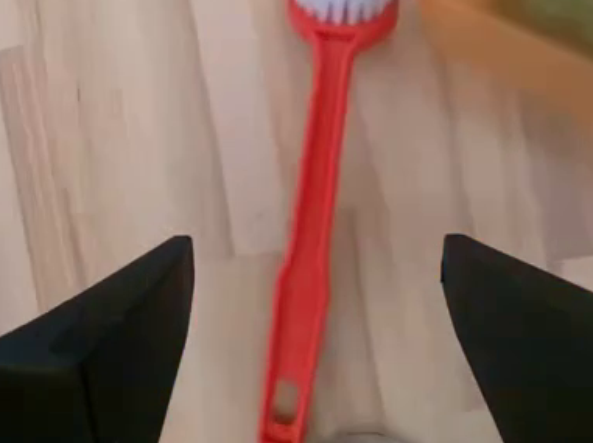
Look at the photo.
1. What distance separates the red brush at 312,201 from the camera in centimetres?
18 cm or so.
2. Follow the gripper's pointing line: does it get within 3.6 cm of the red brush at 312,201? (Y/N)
Y
